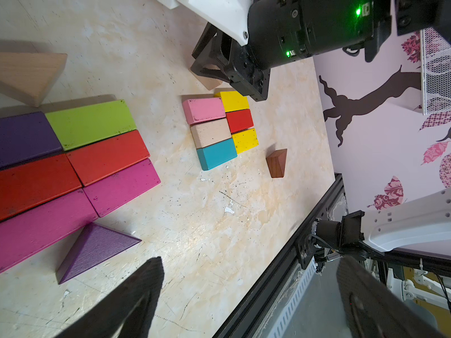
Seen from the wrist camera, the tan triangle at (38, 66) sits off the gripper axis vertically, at 3 inches up.
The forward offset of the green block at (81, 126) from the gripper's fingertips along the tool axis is 4 inches.
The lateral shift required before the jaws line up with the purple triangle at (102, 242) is 5 inches left.
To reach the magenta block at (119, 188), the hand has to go left.
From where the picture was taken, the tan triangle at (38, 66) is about 5 inches away.
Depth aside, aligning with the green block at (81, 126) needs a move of 6 inches left and 2 inches up.
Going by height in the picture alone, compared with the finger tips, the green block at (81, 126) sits higher.
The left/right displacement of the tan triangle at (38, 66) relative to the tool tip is 6 inches left.
